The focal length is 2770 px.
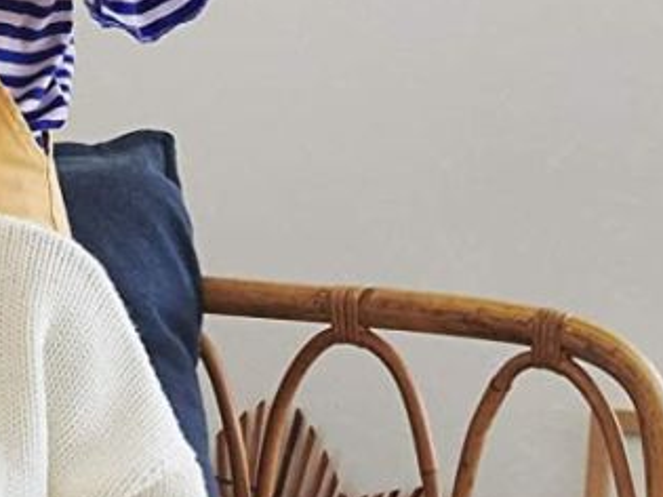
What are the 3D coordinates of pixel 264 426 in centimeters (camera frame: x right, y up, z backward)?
(-7, -17, -269)

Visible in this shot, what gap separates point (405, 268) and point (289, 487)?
0.81 feet

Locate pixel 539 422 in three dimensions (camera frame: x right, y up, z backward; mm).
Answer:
(205, -171, -2710)

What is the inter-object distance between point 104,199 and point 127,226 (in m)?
0.03

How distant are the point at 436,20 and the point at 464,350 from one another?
12.9 inches

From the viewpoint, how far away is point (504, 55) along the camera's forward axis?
2.70 m

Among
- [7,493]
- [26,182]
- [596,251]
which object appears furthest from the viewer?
[596,251]

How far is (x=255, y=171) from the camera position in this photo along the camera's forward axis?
2840 millimetres

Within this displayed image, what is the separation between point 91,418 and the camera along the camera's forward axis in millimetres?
1621

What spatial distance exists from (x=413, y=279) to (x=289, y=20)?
0.97 feet

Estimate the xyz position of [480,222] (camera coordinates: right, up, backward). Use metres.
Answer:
(0.15, 0.03, -2.72)

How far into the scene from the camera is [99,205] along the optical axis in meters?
2.12

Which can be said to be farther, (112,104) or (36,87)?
(112,104)

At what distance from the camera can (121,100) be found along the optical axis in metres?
2.92

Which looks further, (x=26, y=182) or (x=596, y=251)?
(x=596, y=251)

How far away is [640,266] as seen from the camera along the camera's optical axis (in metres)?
2.65

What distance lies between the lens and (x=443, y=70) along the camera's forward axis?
2.73 m

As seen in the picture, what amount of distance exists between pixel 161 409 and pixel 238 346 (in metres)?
1.20

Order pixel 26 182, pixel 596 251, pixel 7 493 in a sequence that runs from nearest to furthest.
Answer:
pixel 7 493 < pixel 26 182 < pixel 596 251

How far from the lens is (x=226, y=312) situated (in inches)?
90.4

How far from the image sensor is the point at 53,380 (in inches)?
63.8

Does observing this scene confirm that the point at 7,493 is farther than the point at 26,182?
No

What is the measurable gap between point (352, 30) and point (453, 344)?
0.33 meters
